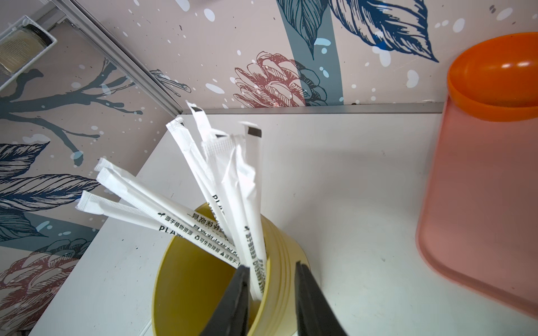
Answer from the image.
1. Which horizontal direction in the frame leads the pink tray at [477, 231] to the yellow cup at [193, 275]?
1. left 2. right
1. left
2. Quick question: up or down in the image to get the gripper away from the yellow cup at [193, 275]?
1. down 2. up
2. up
